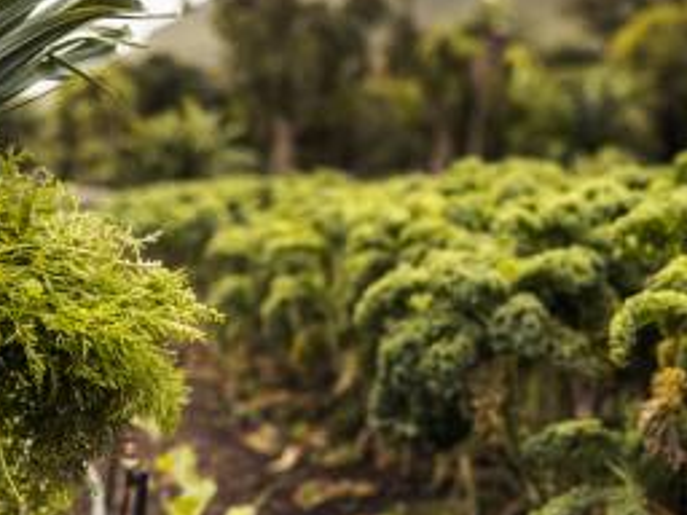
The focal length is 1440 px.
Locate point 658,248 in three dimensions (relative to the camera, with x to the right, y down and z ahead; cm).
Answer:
(94, -3, 455)

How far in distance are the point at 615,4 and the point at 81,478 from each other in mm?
60184

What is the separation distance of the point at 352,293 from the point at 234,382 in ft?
7.75

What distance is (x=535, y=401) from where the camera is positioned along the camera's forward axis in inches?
197

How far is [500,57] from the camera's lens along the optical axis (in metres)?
28.0

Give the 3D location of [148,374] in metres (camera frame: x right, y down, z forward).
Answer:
(-0.30, 0.18, 2.24)

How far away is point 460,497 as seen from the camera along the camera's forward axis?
5.84 meters

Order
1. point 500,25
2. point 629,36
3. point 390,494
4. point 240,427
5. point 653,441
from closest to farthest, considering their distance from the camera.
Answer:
point 653,441 < point 390,494 < point 240,427 < point 500,25 < point 629,36

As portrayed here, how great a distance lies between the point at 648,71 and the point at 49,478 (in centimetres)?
3482

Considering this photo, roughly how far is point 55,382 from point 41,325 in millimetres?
92

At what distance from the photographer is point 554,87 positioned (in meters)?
32.3

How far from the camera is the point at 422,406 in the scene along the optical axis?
15.1ft

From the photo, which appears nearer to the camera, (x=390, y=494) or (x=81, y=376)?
(x=81, y=376)

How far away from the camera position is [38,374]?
81.2 inches

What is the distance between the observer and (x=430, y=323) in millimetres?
4551

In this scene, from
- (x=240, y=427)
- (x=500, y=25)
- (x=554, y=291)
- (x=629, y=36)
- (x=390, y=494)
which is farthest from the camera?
(x=629, y=36)

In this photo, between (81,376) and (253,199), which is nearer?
(81,376)

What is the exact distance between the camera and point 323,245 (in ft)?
22.8

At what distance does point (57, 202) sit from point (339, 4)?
27.5 metres

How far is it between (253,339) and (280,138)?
19430 millimetres

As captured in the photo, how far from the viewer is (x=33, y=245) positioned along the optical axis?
2.19m

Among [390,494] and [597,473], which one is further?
[390,494]

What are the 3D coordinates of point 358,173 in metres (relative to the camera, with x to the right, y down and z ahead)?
(0.28, -1.71, 29.60)
